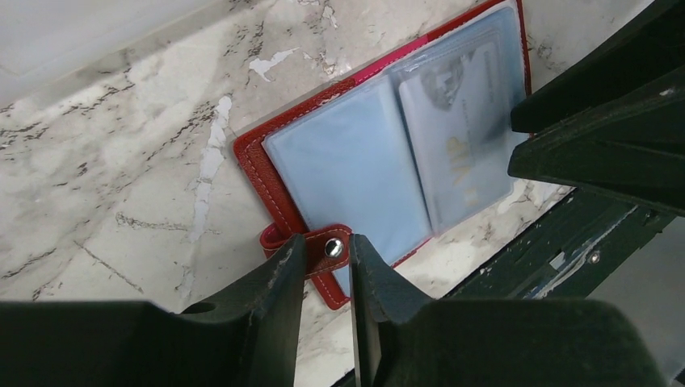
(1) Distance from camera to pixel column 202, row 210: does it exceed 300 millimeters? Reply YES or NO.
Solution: NO.
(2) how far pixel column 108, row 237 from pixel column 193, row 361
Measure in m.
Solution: 0.109 meters.
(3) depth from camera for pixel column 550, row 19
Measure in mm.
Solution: 194 millimeters.
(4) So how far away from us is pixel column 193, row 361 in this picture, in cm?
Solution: 4.5 centimeters.
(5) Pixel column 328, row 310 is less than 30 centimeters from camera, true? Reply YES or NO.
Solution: YES.
